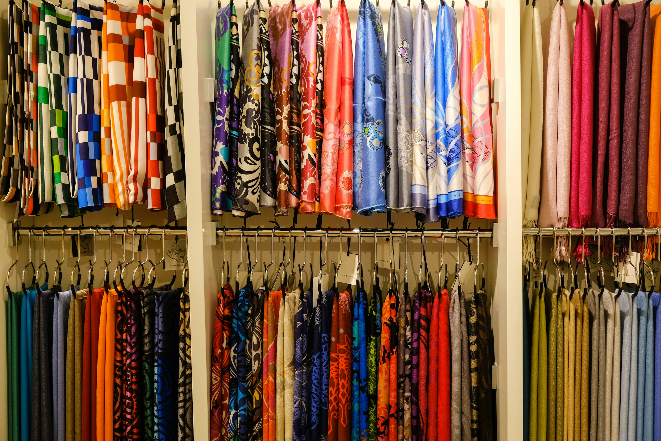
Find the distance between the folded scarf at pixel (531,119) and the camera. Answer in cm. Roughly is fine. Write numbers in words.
one hundred forty-seven centimetres
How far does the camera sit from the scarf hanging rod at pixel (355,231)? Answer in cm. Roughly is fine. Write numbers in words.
one hundred forty-six centimetres
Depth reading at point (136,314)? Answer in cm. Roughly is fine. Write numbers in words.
one hundred forty-seven centimetres
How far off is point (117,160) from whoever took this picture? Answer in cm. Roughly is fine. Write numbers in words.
one hundred forty-four centimetres
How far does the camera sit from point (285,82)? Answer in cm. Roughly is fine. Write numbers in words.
one hundred forty-three centimetres
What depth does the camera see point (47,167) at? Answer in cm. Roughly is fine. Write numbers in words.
one hundred forty-nine centimetres
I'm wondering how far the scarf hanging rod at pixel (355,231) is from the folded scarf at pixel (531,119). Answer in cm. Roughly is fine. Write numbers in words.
sixty-nine centimetres
